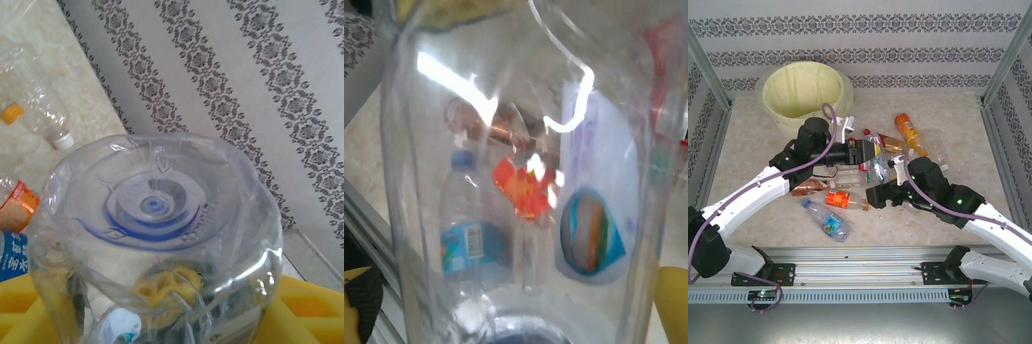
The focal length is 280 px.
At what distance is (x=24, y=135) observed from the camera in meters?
0.415

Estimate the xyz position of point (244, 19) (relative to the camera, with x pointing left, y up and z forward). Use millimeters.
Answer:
(-142, 299, 558)

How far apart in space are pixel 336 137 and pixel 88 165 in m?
0.596

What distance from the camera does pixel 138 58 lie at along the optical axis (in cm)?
66.2

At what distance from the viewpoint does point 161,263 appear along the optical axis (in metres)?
0.067

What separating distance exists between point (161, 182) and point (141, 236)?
0.020m

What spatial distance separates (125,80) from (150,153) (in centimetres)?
64.1

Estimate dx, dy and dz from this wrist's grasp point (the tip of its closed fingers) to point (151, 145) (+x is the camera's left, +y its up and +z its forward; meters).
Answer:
(0.004, 0.044, 0.006)

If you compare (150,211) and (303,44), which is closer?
(150,211)

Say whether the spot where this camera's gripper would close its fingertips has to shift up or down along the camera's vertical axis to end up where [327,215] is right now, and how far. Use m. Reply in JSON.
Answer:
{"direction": "down", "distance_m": 0.059}

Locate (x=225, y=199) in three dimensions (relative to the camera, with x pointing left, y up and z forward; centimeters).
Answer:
(-1.5, -0.8, 8.3)

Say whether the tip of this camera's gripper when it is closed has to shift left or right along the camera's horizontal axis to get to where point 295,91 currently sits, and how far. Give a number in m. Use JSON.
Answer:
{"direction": "right", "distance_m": 0.246}

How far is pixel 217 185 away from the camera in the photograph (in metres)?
0.087

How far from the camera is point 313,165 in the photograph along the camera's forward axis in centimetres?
60.1

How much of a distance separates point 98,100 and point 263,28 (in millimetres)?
360

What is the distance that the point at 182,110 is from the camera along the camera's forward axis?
66.4cm

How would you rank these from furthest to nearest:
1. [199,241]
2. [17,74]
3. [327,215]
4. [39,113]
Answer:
[327,215] > [39,113] > [17,74] > [199,241]

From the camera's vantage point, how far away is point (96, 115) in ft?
1.899

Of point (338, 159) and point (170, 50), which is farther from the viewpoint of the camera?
point (170, 50)

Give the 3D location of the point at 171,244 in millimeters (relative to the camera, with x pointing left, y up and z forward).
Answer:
(0, -18, 71)

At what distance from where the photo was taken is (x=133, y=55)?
0.663m

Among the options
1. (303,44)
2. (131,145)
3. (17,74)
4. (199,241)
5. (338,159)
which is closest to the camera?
(199,241)

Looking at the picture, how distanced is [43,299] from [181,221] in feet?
0.128

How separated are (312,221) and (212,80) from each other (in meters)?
0.383

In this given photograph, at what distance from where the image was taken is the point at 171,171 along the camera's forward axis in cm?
9.0

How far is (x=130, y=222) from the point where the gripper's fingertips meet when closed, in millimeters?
29

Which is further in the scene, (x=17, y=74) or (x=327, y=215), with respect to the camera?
(x=327, y=215)
